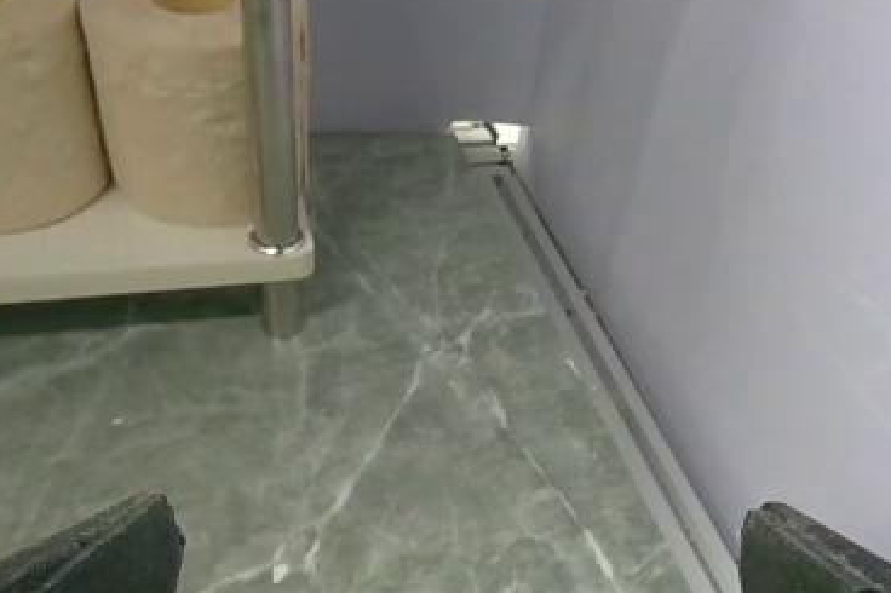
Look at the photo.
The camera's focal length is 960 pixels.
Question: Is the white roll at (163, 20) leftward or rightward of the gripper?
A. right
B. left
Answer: B.

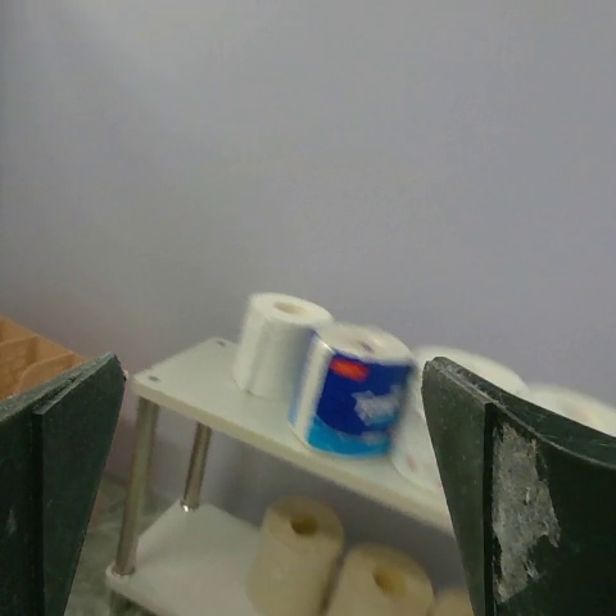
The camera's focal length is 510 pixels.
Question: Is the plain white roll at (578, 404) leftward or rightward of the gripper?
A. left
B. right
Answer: B.

